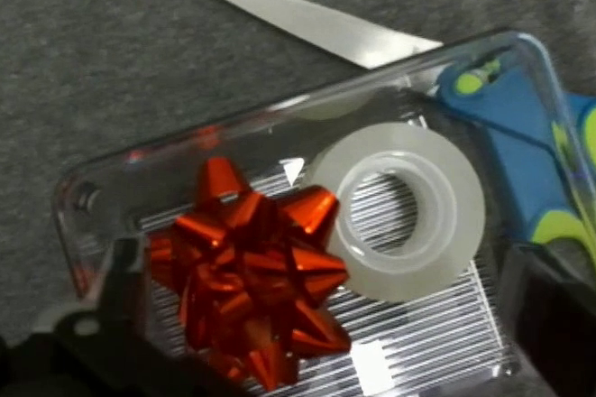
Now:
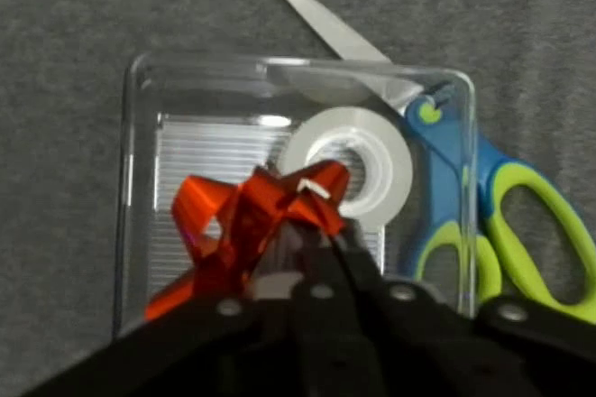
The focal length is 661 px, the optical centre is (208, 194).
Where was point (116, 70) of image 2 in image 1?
[48, 180]
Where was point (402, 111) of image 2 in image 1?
[433, 91]
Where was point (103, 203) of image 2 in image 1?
hidden
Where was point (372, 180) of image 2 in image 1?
[427, 202]
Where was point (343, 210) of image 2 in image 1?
[402, 257]
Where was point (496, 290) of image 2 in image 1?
out of view
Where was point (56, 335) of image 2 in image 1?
out of view
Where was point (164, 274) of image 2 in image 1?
out of view
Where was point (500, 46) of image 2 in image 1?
out of view
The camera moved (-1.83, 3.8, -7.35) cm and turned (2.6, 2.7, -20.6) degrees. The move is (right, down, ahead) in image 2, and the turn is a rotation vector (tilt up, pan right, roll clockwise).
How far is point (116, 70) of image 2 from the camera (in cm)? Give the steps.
Match in image 1: (48, 180)
Lens distortion: small
Corrected for the turn = (48, 180) rotated by (-2.6, -2.7, 20.6) degrees = (26, 148)
Disparity in x = 26 - 116 = -90 px
Pixels from centre = 26 - 208 = -182 px
Depth = (focal length * move right - pixels from centre * move ahead) / disparity = (661 * (-1.83) - (-182) * (-7.35)) / (-90) = (-1209.63 - 1337.7) / (-90) = -2547.33 / (-90) = 28.3 cm
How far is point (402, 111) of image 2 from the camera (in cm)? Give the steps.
Match in image 1: (433, 91)
Lens distortion: small
Corrected for the turn = (433, 91) rotated by (-2.6, -2.7, 20.6) degrees = (415, 201)
Disparity in y = 201 - 111 = 90 px
Pixels from centre = 201 - 194 = 7 px
Depth = (focal length * move down - pixels from centre * move ahead) / disparity = (661 * 3.8 - 7 * (-7.35)) / 90 = (2511.8 - (-51.45)) / 90 = 2563.25 / 90 = 28.5 cm
